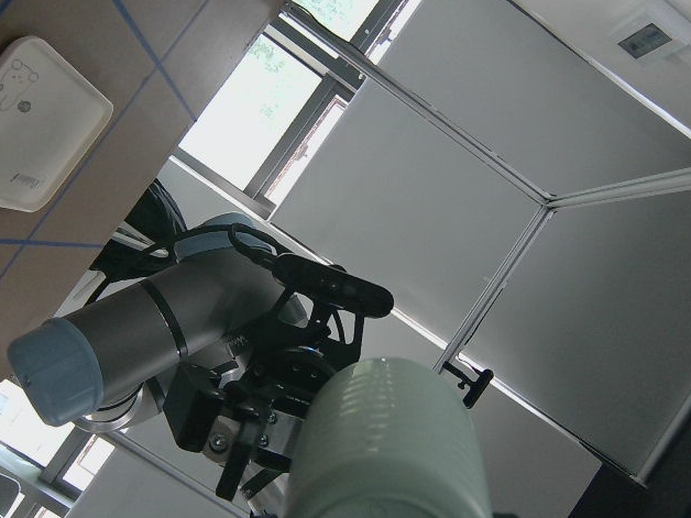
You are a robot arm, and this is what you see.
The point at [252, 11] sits 1174 millimetres from the camera.
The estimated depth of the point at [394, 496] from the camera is 167 millimetres.
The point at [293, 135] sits 2812 millimetres from the camera.
